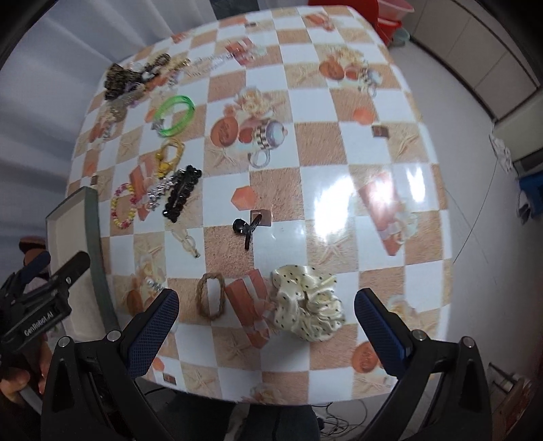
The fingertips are 117 millimetres off the table.
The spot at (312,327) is 15 millimetres above the table.
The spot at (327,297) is 32 millimetres above the table.
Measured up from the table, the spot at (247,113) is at 0 millimetres.
